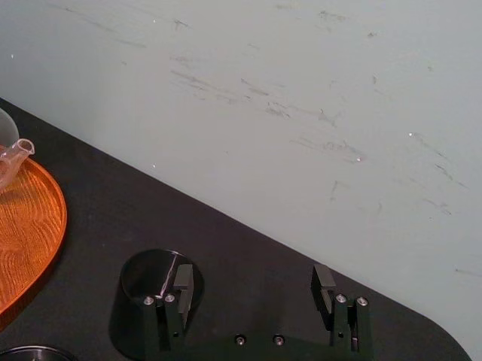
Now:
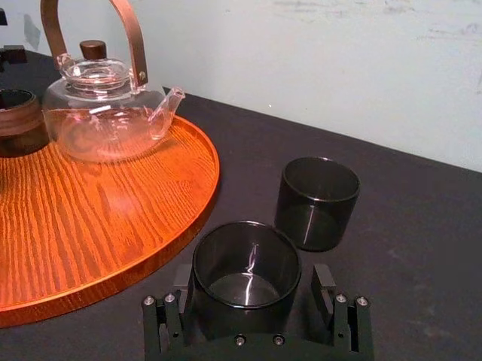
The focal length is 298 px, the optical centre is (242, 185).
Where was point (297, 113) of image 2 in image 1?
[179, 180]
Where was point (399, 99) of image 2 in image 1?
[272, 189]
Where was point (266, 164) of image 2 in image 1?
[127, 237]
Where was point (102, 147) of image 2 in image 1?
out of view
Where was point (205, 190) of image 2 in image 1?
[35, 268]
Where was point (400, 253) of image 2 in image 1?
out of view
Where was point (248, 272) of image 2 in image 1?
out of view
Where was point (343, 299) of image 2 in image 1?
on the gripper
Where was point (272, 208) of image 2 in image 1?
[114, 298]
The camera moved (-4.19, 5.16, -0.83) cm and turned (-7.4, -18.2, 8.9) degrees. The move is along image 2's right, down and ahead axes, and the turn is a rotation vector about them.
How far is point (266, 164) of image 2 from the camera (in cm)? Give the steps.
Same point in image 1: (127, 237)
Lens distortion: small
With the camera's turn undone = (127, 237) rotated by (7.4, 18.2, -8.9) degrees = (233, 205)
Parallax in y = 205 - 164 = 41 px
Pixels from centre = 205 - 185 = 20 px
Depth = (focal length × move down - pixels from centre × move ahead) / parallax = (298 × 5.16 - 20 × (-0.83)) / 41 = (1537.68 - (-16.6)) / 41 = 1554.28 / 41 = 37.9 cm
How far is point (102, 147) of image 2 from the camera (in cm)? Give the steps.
Same point in image 1: out of view, so can't triangulate
Depth by eye ≈ 32.8 cm
